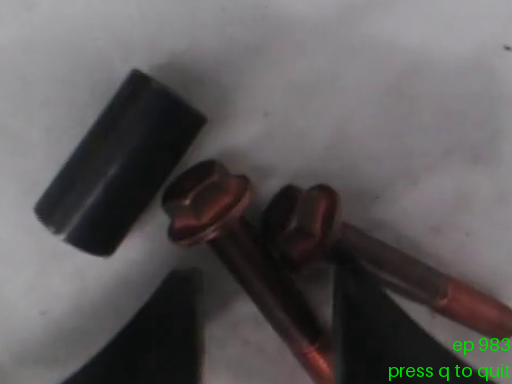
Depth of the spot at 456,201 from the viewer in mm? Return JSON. {"result_mm": 140}
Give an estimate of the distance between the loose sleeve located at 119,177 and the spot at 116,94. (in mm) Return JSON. {"result_mm": 16}
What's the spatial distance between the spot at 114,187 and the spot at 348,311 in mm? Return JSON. {"result_mm": 49}
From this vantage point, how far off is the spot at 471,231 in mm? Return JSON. {"result_mm": 143}
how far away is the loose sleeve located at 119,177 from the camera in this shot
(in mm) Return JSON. {"result_mm": 100}
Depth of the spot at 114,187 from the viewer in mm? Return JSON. {"result_mm": 100}
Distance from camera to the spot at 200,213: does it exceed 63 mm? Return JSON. {"result": true}
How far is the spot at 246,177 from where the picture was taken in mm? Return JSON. {"result_mm": 114}
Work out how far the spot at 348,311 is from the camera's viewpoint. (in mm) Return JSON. {"result_mm": 101}
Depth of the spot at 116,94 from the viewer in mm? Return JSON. {"result_mm": 102}
